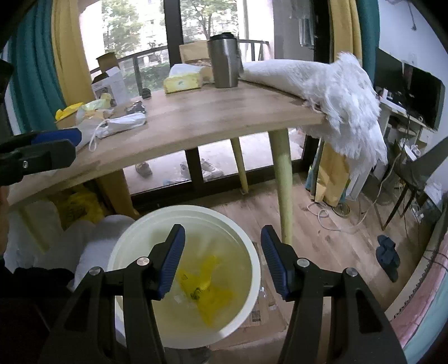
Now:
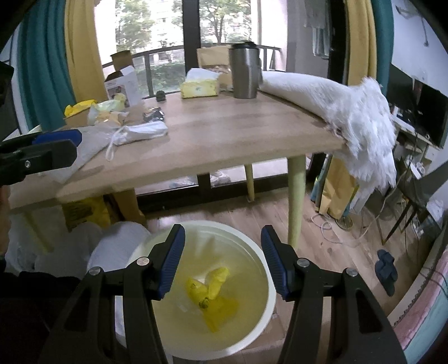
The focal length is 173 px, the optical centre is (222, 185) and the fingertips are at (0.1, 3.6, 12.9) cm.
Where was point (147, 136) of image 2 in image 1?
[127, 127]
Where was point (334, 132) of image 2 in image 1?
[313, 107]
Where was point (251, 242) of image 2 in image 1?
[239, 229]
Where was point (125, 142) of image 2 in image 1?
[108, 135]
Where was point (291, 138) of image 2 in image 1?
[268, 115]
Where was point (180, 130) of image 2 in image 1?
[160, 119]
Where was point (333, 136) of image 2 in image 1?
[312, 112]
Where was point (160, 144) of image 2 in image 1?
[138, 132]
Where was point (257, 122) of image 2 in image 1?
[235, 106]
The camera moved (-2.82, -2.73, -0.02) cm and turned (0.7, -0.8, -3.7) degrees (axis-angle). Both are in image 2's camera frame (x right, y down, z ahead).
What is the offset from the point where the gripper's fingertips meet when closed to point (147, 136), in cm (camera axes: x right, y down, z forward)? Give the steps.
Same point in image 1: (127, 127)
Lens distortion: too large to triangulate
Depth by eye ≈ 25.6 cm
Right of the camera ≈ -12.4 cm
Down from the camera ≈ -8.0 cm
From the fingertips = (right, down, depth) - fingertips = (-12.4, -8.0, 25.6) - (0.1, 3.6, 12.9) = (-12.5, -11.6, 12.7) cm
Between the fingers? no
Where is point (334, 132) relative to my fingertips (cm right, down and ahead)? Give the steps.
Same point in image 1: (313, 107)
Lens distortion: too large to triangulate
Depth by eye ≈ 24.7 cm
Right of the camera ≈ 19.7 cm
Down from the camera ≈ -9.3 cm
From the fingertips = (right, down, depth) - fingertips = (19.7, -9.3, 24.7) - (0.1, 3.6, 12.9) = (19.6, -12.9, 11.8) cm
Between the fingers? no
